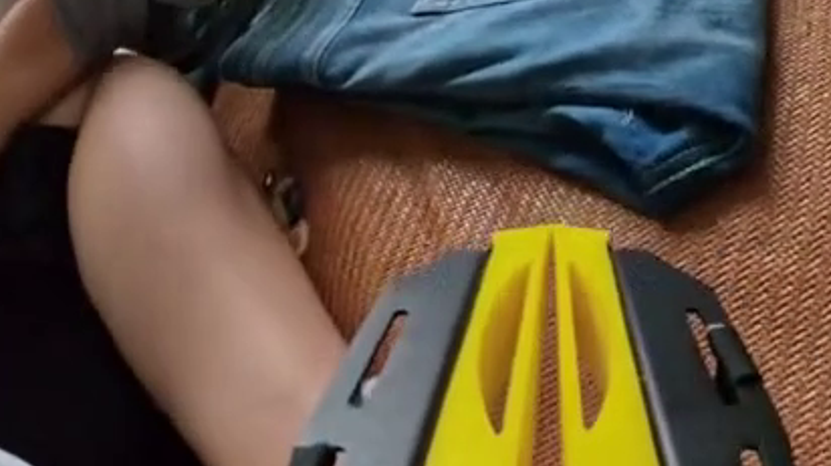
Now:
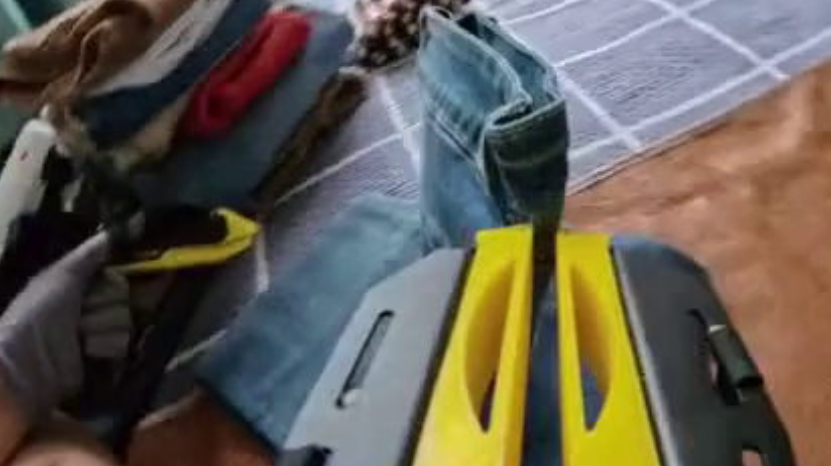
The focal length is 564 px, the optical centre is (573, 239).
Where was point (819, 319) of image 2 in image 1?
out of view
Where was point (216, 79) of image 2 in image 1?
out of view
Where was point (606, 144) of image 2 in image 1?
out of view
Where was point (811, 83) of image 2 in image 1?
out of view
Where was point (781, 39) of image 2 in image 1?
out of view
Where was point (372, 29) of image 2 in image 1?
out of view
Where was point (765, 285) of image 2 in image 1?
out of view
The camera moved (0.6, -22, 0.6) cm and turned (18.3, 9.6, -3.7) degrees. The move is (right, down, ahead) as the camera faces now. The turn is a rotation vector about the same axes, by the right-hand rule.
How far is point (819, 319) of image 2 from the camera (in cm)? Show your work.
Match in image 1: out of view, so can't triangulate
Depth ≈ 43.4 cm
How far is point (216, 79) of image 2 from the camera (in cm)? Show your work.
Match in image 1: out of view, so can't triangulate
Depth ≈ 56.5 cm
